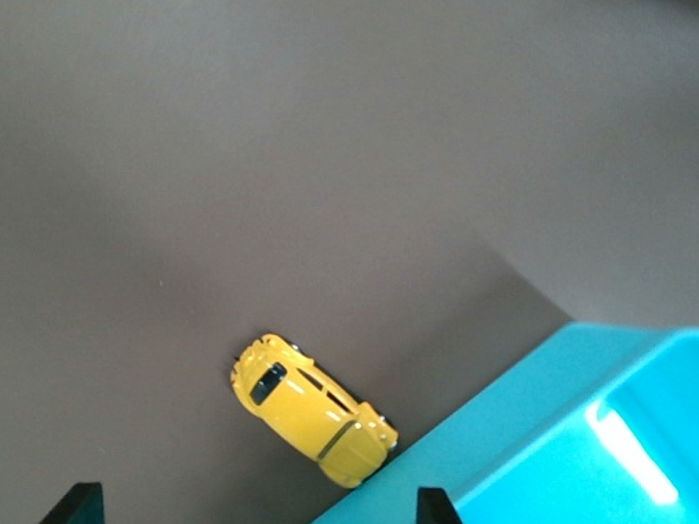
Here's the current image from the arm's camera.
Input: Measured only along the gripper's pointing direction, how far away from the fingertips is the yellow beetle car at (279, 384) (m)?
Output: Estimated 0.141 metres.
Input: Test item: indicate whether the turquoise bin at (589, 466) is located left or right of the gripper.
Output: For the turquoise bin at (589, 466), it's right.
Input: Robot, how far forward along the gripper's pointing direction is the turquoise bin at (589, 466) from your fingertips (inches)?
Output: Around 6.5 inches to go.
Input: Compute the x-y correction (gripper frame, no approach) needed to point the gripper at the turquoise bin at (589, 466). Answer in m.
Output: The gripper should go 0.197 metres to the right and 0.063 metres down.
